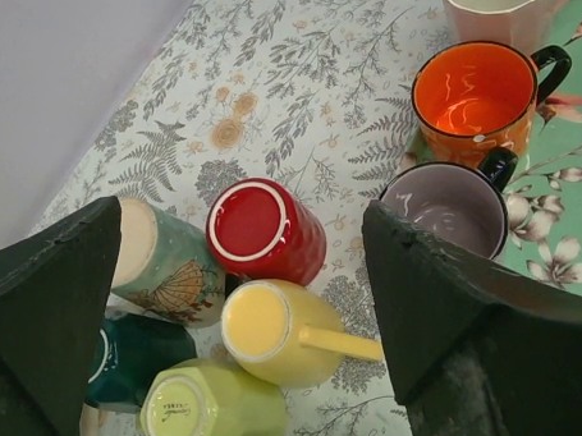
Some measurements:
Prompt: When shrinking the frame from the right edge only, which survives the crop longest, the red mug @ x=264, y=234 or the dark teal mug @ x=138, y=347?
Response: The dark teal mug

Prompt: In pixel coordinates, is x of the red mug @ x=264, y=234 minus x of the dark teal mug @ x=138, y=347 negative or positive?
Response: Positive

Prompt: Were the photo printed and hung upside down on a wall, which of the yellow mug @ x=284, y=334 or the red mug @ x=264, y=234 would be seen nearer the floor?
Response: The red mug

